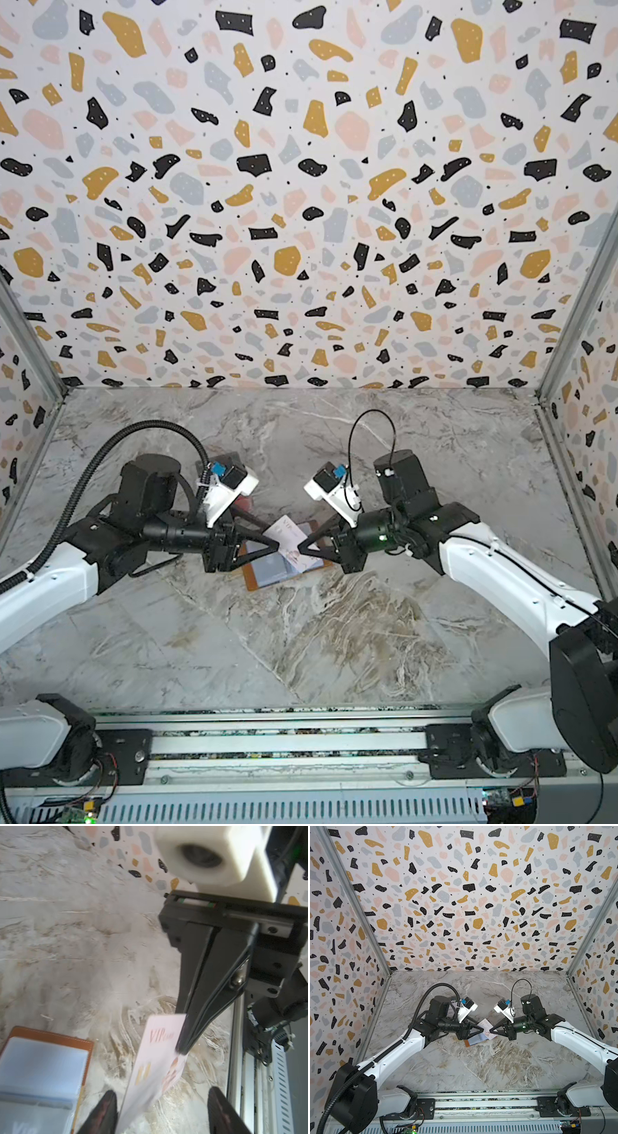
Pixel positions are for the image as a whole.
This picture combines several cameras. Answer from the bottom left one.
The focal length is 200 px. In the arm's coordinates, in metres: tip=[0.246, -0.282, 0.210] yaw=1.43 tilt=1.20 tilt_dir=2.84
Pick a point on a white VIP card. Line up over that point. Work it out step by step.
White VIP card: at (155, 1062)
Spot straight below the gripper: (146, 1112)
Error right in the picture ≈ -0.003 m
Error up in the picture ≈ 0.019 m
Picture right, in the arm's axes = (cos(yaw), sin(yaw)) = (cos(1.43), sin(1.43)) = (0.140, 0.990)
Picture up, in the arm's axes = (-sin(yaw), cos(yaw)) = (-0.990, 0.140)
Move = error right × picture right + error up × picture up = -0.003 × (0.140, 0.990) + 0.019 × (-0.990, 0.140) = (-0.019, 0.000) m
New position = tip + move = (0.246, -0.282) + (-0.019, 0.000) = (0.227, -0.282) m
Length of the move = √((-0.019)² + 0.000²) = 0.019 m
Already lined up (within 0.02 m)? 0.019 < 0.02, so yes
